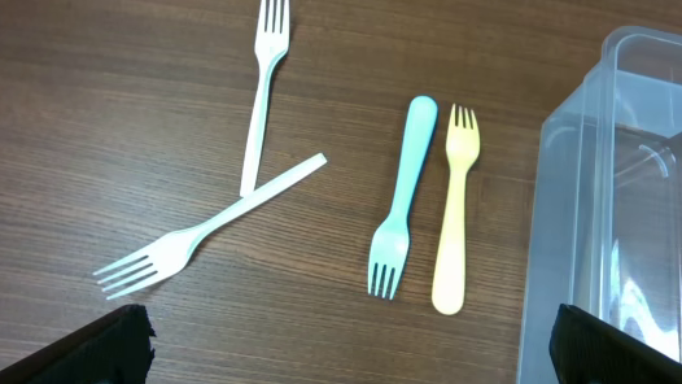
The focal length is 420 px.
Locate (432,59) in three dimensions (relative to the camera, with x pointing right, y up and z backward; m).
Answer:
(0.077, 0.111, -0.346)

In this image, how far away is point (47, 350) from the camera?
0.072 m

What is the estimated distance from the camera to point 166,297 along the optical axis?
281 mm

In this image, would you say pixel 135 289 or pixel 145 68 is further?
pixel 145 68

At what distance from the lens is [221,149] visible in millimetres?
313

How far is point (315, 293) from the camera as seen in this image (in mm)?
286

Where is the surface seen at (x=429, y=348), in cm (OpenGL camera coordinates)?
(5.9, -10.3, -28.0)

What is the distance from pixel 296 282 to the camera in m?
0.288

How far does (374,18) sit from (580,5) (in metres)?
0.194

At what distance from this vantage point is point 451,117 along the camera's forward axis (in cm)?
32.7

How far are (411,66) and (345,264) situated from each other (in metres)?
0.170

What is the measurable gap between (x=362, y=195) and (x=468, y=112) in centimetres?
11.1

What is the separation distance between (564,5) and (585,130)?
190mm

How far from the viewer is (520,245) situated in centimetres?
30.3

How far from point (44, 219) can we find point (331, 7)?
0.889 ft

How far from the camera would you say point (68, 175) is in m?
0.302

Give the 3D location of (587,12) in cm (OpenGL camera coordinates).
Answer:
(22.6, 16.4, -37.0)

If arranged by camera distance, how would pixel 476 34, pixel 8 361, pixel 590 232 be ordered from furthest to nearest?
pixel 476 34 > pixel 8 361 > pixel 590 232

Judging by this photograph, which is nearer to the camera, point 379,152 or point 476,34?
point 379,152

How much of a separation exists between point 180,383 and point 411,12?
332mm

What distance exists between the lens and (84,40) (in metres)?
0.335

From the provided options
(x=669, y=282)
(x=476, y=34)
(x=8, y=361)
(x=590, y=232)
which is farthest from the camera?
(x=476, y=34)

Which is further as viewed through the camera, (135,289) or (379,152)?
(379,152)
